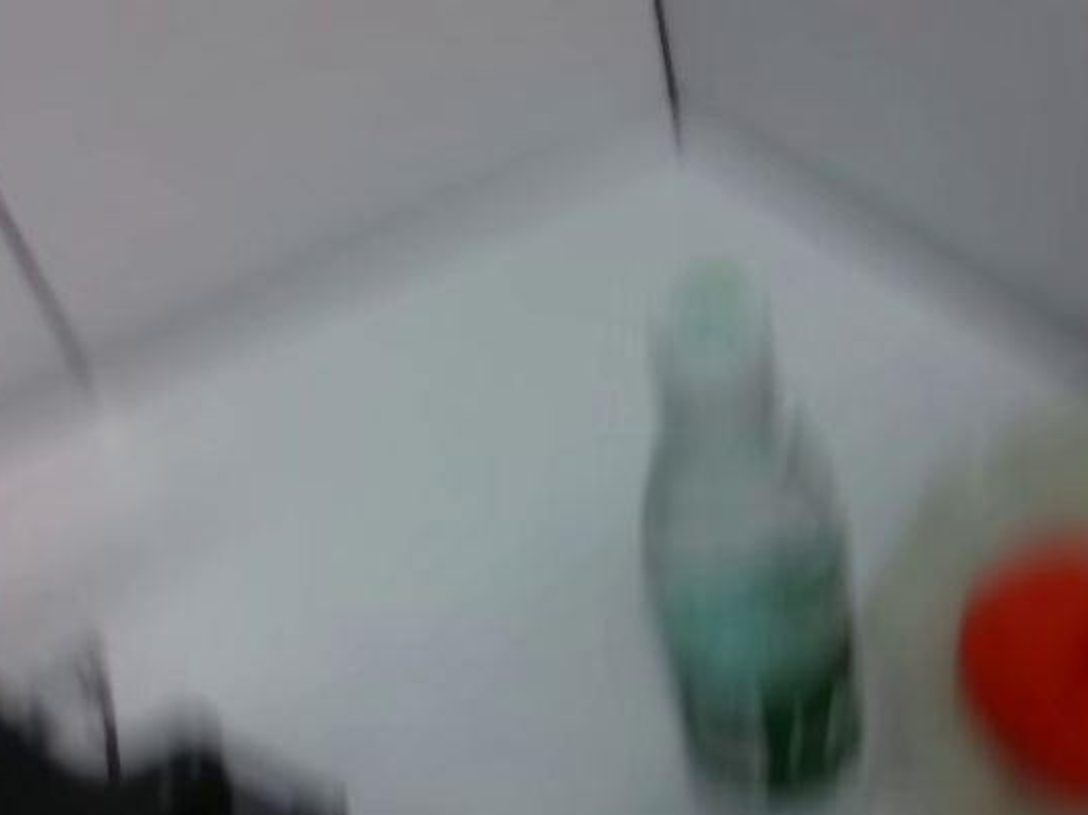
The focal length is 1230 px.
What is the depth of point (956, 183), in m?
0.586
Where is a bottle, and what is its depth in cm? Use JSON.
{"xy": [743, 533], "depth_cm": 32.7}
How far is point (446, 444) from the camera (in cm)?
57.7
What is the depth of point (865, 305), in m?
0.584
